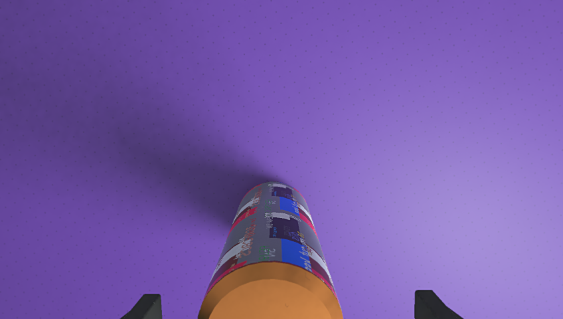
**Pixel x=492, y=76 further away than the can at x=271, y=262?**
Yes

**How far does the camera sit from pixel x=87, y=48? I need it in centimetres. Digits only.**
22.2

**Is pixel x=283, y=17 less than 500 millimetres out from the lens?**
Yes

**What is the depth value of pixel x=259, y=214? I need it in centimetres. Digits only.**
16.2

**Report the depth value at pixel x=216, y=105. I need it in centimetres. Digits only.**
22.9

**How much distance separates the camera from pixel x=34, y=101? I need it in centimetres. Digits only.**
22.7

